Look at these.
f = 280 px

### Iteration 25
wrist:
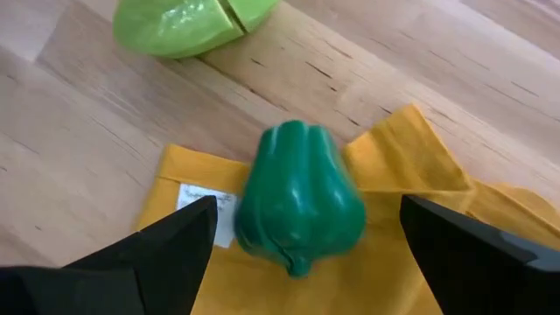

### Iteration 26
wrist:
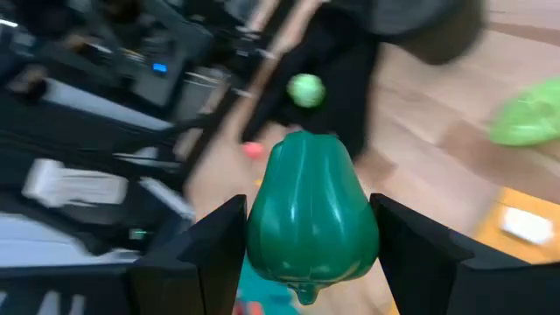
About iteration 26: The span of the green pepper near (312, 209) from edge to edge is 4.2 centimeters.
